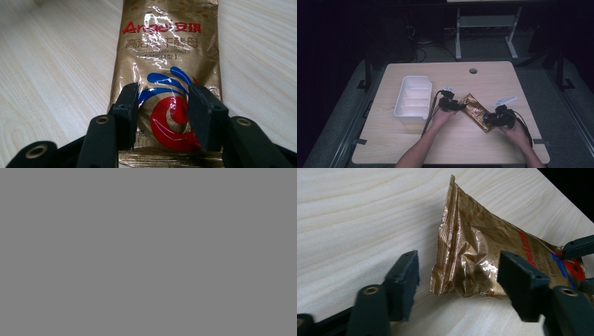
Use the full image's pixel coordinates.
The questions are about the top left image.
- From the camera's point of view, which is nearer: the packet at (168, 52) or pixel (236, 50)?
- The nearer one is the packet at (168, 52).
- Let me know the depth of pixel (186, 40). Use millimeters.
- 121 millimeters, roughly.
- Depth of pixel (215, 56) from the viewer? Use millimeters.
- The depth is 122 millimeters.
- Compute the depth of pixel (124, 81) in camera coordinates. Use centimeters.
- Around 10.1 centimeters.
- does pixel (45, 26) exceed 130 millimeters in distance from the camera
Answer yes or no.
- yes
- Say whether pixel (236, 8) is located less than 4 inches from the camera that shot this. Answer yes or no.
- no
